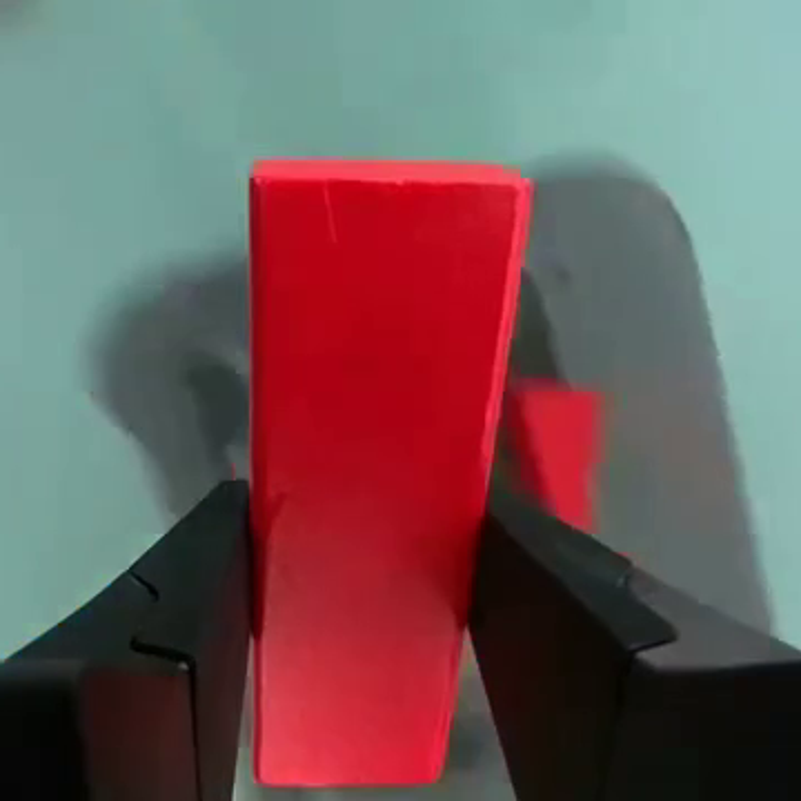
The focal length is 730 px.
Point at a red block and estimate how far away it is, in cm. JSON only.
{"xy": [388, 241], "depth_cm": 7.6}
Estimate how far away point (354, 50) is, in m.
0.236
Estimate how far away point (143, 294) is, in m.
0.244
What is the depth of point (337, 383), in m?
0.083
